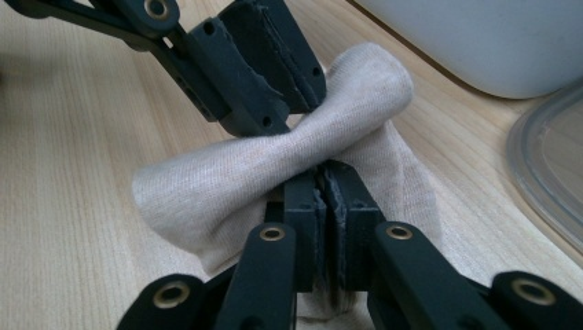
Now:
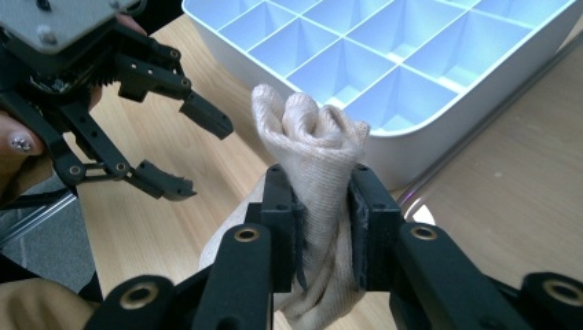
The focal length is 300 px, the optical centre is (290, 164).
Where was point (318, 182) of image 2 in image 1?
moved
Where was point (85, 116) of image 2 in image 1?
moved
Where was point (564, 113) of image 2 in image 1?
out of view
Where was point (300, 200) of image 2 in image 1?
moved
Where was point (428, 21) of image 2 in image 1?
out of view
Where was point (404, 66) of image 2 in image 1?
out of view
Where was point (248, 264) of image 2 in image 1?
on the gripper
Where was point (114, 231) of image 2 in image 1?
[39, 100]
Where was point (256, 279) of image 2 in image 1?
on the gripper
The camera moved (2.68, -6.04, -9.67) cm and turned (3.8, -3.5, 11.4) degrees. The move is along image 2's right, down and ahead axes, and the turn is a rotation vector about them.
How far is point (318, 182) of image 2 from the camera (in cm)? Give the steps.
Match in image 1: it moved, so can't triangulate
Estimated depth ~ 7.9 cm
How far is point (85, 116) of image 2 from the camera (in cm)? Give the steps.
Match in image 1: it moved, so can't triangulate
Estimated depth ~ 17.0 cm
